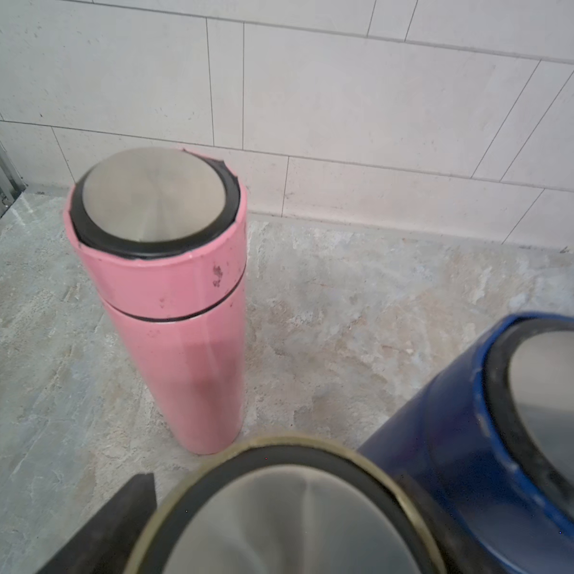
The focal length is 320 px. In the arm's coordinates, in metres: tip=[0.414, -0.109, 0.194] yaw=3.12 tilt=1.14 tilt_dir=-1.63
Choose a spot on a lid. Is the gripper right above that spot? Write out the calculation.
Lid: pixel (155, 200)
Where the gripper would land: (271, 482)
Offset right in the picture: about -0.043 m
Offset up in the picture: about 0.072 m
Picture right, in the arm's axes = (cos(yaw), sin(yaw)) = (cos(3.12), sin(3.12)) = (-1.000, 0.022)
Picture up, in the arm's axes = (-sin(yaw), cos(yaw)) = (-0.022, -1.000)
Move = offset right * picture right + offset up * picture up = -0.043 * (-1.000, 0.022) + 0.072 * (-0.022, -1.000) = (0.041, -0.073) m
Target = tip + move = (0.414, -0.109) + (0.041, -0.073) = (0.455, -0.182) m
Length of the move = sqrt(0.041^2 + (-0.073)^2) = 0.084 m
Lined up (within 0.02 m)? 0.084 >= 0.02, so no
